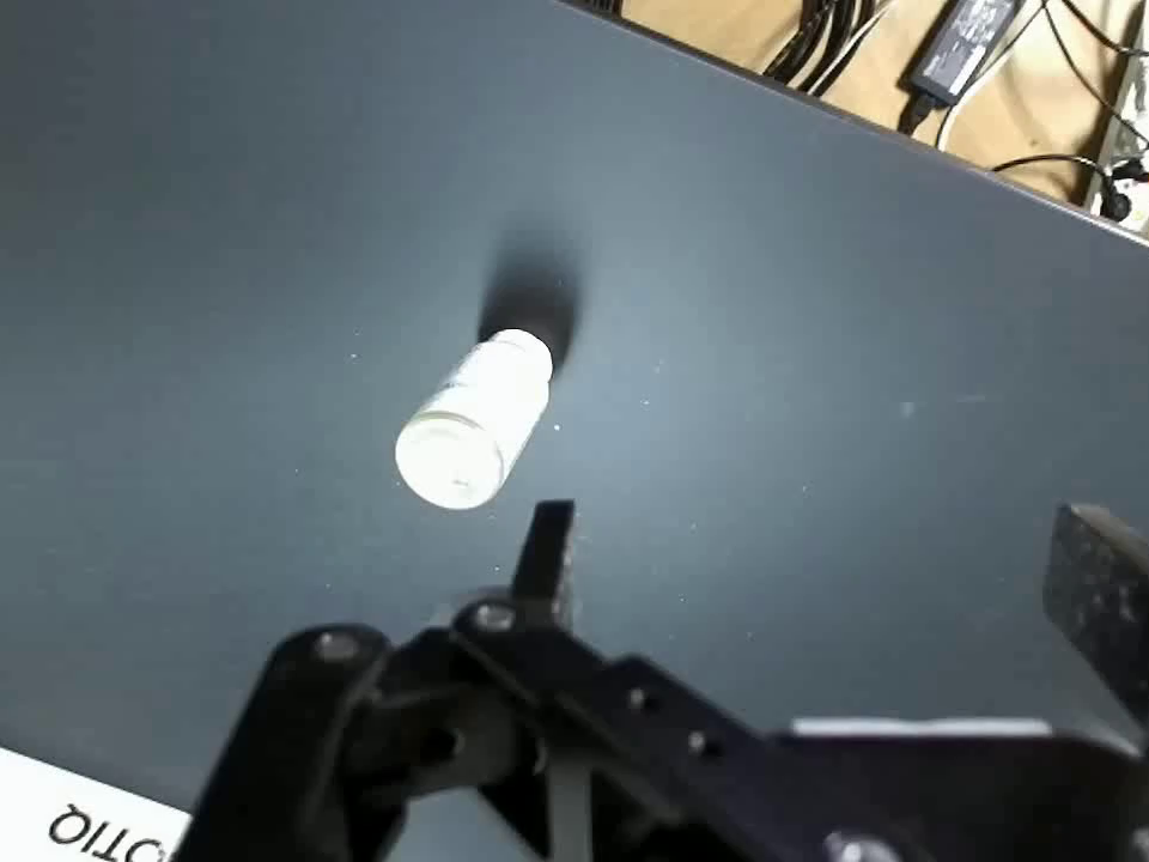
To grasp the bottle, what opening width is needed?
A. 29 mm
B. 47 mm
B. 47 mm
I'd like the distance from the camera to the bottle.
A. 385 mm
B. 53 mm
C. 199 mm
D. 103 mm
A. 385 mm
